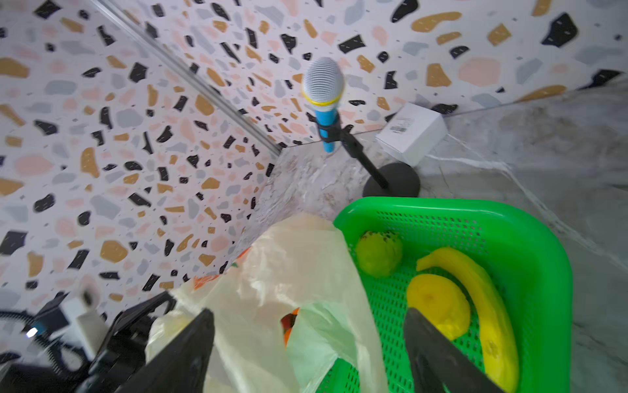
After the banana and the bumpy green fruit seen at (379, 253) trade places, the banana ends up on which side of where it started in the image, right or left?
left
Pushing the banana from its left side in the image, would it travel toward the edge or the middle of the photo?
the edge
